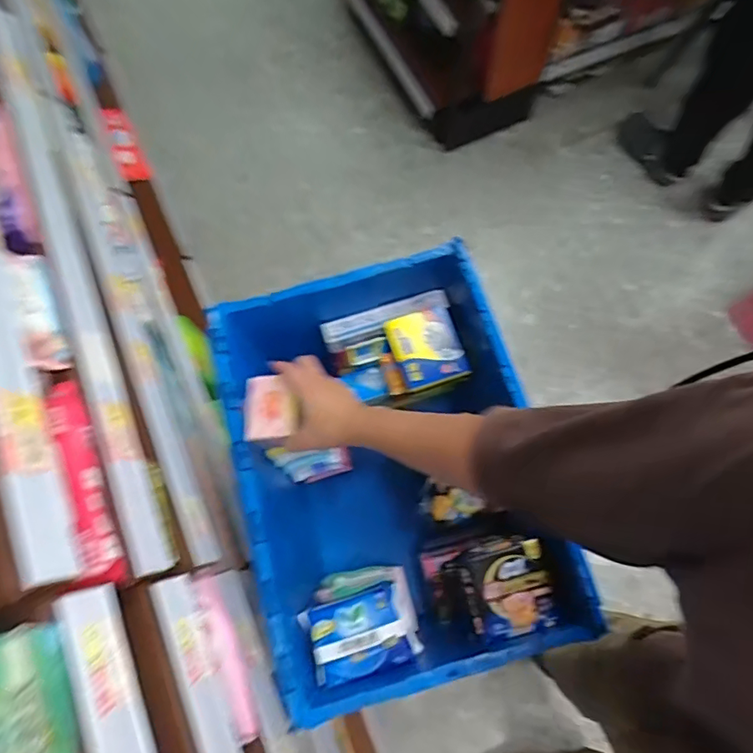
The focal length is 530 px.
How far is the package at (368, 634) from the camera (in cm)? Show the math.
Edge pixels: (301, 627), (410, 594)
Physical size ~ 15.6 cm
Size in the image = sqrt((410 - 301)**2 + (627 - 594)**2) = 114 px
Distance from the camera = focal length * physical size / size in the image = 530 * 15.6 / 114 = 72.5 cm
